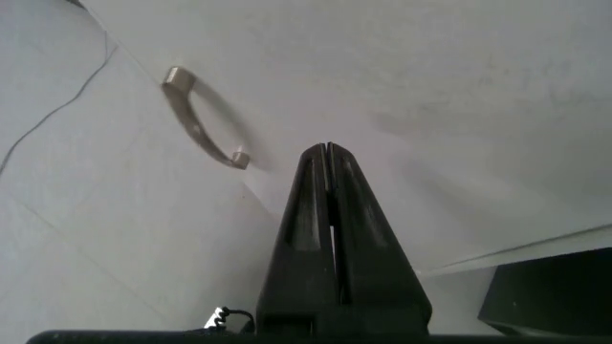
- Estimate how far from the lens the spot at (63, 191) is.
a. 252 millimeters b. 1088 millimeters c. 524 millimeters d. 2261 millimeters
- b
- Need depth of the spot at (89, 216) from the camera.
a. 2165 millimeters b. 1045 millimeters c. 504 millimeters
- b
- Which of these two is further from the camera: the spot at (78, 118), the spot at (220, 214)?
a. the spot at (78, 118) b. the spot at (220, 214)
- a
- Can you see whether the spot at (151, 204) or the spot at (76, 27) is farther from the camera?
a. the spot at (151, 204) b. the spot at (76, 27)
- b
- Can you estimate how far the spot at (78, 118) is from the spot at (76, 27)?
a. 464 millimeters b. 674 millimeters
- a
